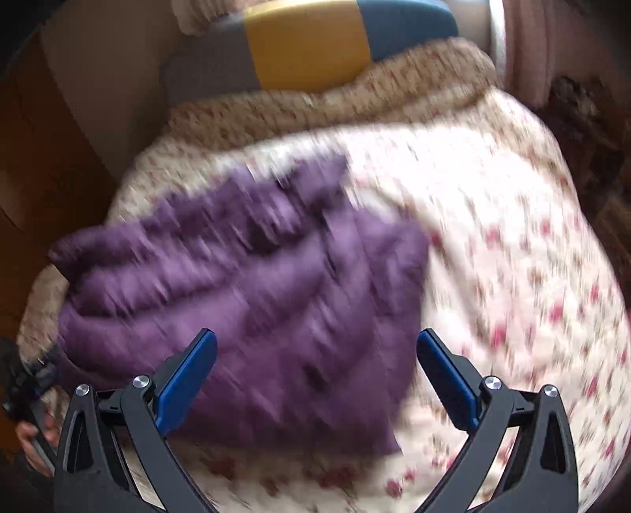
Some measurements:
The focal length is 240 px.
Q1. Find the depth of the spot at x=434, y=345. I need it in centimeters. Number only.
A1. 9.1

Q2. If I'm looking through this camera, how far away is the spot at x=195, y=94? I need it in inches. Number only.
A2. 25.4

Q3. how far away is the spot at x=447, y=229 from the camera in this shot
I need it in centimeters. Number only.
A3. 23.6

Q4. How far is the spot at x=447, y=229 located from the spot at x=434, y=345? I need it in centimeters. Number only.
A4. 18.8

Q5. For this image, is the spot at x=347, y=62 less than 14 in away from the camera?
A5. No.

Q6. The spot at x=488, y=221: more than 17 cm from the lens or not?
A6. Yes.

